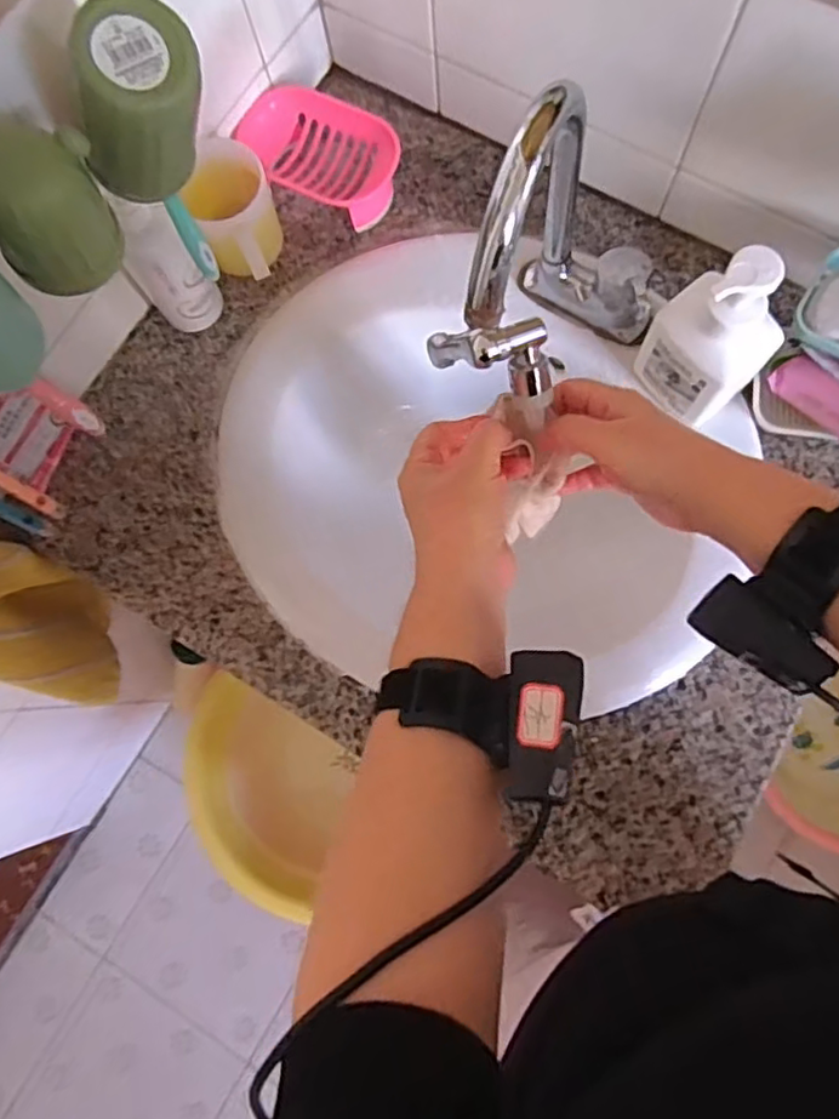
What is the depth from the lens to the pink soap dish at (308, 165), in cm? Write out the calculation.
Edge pixels: (246, 110), (393, 195)
True size across the view ≈ 16.6 cm
Size in pixels = √((393 - 246)² + (195 - 110)²) = 170 px
Focal length ≈ 740 px
Distance = focal length × true size / size in pixels = 740 × 16.6 / 170 = 72.3 cm
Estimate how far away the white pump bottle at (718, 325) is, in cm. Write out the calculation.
Edge pixels: (647, 396), (783, 260)
True size across the view ≈ 15.4 cm
Size in pixels = √((783 - 647)² + (396 - 260)²) = 192 px
Distance = focal length × true size / size in pixels = 740 × 15.4 / 192 = 59.4 cm
